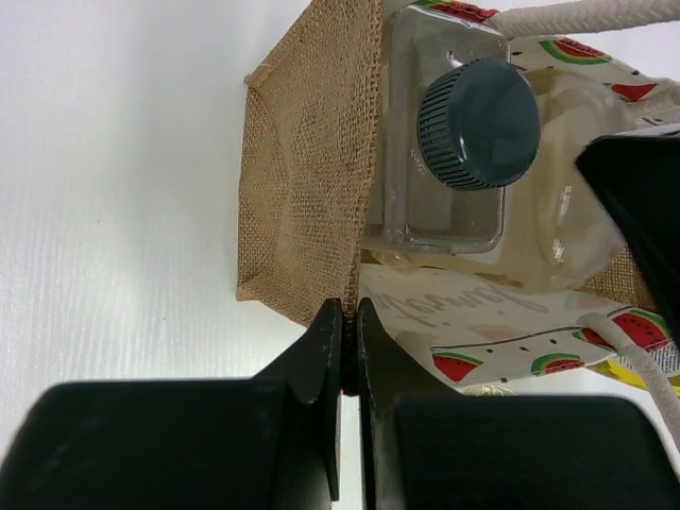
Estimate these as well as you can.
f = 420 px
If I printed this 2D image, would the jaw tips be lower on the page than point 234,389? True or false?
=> false
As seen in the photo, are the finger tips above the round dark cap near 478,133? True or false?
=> false
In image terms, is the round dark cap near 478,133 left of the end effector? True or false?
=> false
